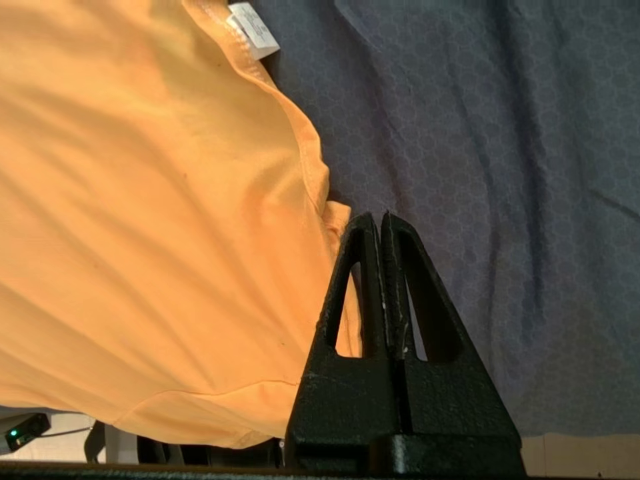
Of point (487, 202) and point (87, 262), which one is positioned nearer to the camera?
point (487, 202)

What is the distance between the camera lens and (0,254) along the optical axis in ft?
0.903

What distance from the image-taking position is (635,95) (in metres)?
0.166

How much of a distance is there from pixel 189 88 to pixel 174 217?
0.068 meters

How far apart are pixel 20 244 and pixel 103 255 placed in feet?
0.199

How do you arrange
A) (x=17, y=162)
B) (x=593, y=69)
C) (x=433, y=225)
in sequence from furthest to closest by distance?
(x=17, y=162) > (x=433, y=225) > (x=593, y=69)

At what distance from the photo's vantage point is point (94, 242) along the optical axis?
254mm

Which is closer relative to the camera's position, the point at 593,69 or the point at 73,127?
the point at 593,69

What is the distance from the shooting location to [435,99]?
195 millimetres

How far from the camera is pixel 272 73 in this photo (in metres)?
0.209

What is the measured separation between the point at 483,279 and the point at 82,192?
22.4cm

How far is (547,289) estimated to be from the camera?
19.5cm

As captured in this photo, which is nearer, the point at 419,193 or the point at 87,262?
the point at 419,193

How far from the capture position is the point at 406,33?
19.2 cm

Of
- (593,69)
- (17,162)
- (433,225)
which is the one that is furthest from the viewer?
(17,162)

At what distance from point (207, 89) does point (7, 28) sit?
4.53 inches

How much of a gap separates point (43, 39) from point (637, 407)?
36.3cm

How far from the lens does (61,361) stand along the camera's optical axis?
0.939 feet

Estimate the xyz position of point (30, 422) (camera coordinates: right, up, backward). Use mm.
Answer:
(-696, -439, -1062)

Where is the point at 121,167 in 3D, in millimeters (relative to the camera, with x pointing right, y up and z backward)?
(-108, 40, -240)

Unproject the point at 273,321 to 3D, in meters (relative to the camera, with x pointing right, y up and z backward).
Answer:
(-0.025, -0.044, -0.234)

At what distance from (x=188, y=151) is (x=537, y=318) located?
193 millimetres

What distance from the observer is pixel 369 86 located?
0.200 m
